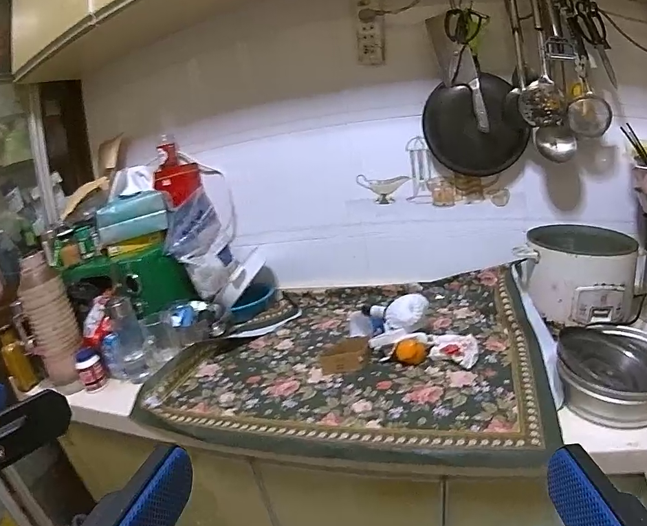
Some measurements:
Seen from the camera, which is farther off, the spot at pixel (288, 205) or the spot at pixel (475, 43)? the spot at pixel (288, 205)
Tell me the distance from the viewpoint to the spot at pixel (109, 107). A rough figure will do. 1.14 m
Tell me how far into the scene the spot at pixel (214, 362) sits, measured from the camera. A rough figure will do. 0.85 m
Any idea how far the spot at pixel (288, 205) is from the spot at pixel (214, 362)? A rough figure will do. 0.43 m
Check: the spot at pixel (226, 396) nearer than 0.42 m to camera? no
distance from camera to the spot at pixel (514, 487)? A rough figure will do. 0.49 m
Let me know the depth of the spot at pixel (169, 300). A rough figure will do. 0.95 m
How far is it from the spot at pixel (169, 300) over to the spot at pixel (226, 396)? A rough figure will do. 0.34 m
